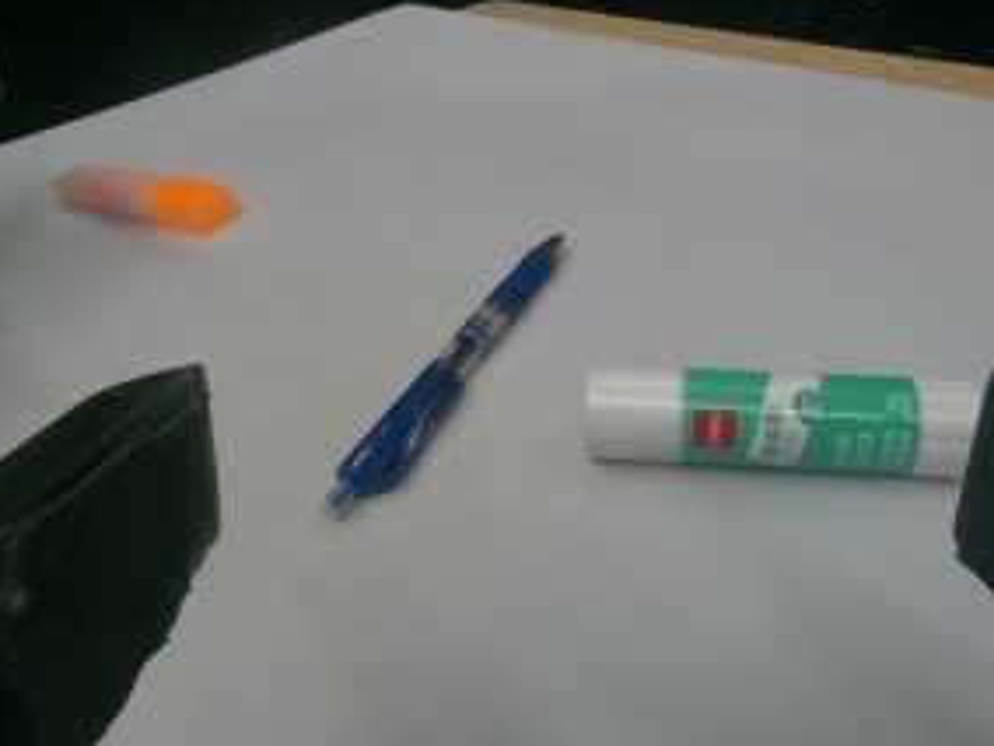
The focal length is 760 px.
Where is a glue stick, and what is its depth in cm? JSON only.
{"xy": [694, 415], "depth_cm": 19.5}
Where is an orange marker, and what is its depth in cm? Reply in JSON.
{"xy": [183, 204], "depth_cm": 35.7}
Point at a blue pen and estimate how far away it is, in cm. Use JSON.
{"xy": [376, 467], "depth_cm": 21.4}
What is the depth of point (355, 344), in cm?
27.3
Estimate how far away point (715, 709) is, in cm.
15.6
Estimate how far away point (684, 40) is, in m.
0.556
